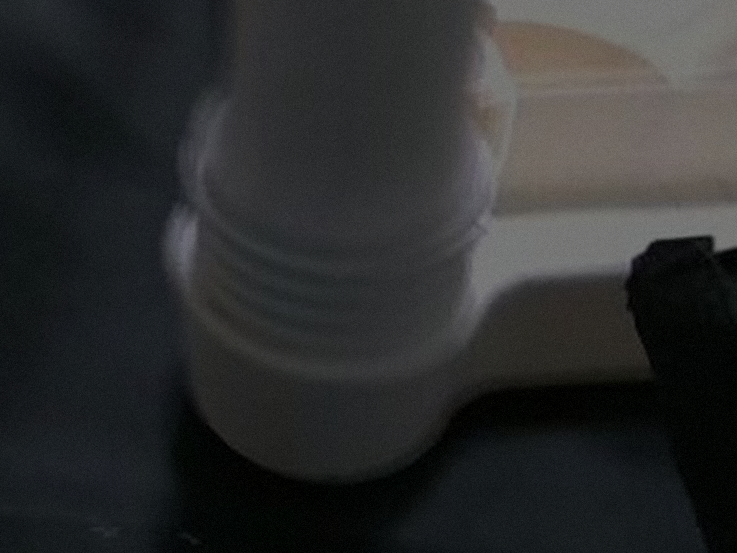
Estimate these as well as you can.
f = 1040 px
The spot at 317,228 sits 0.154 m from the camera.
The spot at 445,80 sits 0.142 m from the camera.
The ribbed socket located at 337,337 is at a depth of 0.166 m.
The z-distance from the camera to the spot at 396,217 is 0.154 m.
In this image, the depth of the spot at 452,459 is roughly 0.185 m.
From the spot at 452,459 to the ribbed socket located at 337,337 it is 0.035 m.
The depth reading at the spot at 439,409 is 0.184 m.
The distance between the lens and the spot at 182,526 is 0.172 m.
